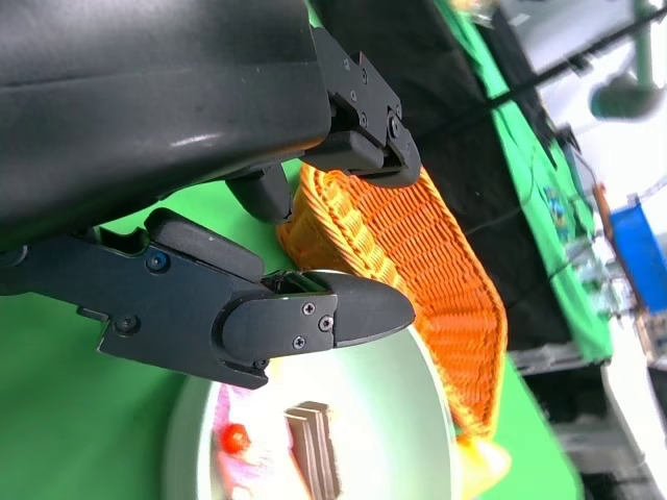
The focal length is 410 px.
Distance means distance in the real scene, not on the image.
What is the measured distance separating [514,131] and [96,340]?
2.913ft

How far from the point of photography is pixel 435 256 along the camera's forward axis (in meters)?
0.475

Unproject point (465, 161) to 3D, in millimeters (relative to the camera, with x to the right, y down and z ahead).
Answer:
(267, -191, 879)

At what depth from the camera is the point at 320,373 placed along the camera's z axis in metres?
0.316

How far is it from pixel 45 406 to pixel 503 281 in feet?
3.110

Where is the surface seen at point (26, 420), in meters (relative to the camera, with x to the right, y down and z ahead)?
(-0.152, 0.082, 0.195)

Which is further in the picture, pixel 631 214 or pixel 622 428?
pixel 622 428

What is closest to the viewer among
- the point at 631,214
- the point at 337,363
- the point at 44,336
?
the point at 44,336

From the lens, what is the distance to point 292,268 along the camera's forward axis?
0.377 m

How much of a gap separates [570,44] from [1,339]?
1.807 meters

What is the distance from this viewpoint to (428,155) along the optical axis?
2.954 feet

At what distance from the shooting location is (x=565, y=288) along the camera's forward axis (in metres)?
0.935

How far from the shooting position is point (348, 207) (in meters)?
0.458

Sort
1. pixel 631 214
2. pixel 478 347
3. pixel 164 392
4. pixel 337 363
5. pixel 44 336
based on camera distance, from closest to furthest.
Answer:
pixel 44 336, pixel 164 392, pixel 337 363, pixel 478 347, pixel 631 214

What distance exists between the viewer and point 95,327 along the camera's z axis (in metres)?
0.231

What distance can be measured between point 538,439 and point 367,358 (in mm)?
499

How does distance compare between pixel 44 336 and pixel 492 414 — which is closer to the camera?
pixel 44 336

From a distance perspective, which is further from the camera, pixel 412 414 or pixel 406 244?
pixel 406 244

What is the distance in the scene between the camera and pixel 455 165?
0.890 m

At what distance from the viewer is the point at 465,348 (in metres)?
0.461

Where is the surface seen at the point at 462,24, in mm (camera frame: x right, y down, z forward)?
(247, -461, 825)

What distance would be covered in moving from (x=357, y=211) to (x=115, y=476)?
1.096 feet

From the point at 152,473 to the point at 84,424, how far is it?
47mm
